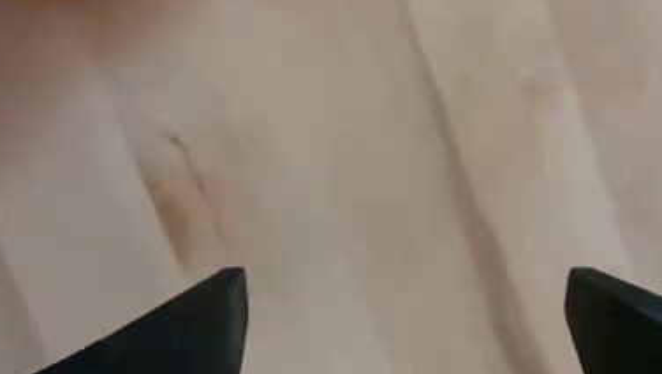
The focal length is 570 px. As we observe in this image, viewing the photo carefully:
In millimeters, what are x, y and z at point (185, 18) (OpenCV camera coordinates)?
(-42, -49, 170)

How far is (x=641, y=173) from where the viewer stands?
0.650ft

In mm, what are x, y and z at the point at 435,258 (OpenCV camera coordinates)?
(35, 24, 186)

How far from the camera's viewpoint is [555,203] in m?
0.193

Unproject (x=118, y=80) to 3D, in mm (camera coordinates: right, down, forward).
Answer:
(-61, -31, 167)

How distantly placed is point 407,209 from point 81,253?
9.9 cm

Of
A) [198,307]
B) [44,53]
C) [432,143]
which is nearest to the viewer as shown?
[198,307]

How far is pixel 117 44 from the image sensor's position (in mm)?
167

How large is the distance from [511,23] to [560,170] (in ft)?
0.172

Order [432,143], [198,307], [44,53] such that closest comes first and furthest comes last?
[198,307] < [44,53] < [432,143]

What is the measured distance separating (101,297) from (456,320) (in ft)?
0.365

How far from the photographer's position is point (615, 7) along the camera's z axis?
0.633ft

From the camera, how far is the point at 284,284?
7.01 inches

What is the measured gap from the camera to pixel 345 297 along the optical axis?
0.182 meters

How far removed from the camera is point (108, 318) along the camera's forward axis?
6.68 inches

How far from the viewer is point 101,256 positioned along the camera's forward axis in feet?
0.553

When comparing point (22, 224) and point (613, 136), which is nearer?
point (22, 224)

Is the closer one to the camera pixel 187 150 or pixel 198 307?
pixel 198 307

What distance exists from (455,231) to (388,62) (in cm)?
5.9

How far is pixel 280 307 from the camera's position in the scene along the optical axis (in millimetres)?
178

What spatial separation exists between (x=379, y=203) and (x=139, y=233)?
73mm

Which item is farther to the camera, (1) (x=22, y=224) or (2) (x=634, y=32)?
(2) (x=634, y=32)

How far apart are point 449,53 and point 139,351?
5.66 inches
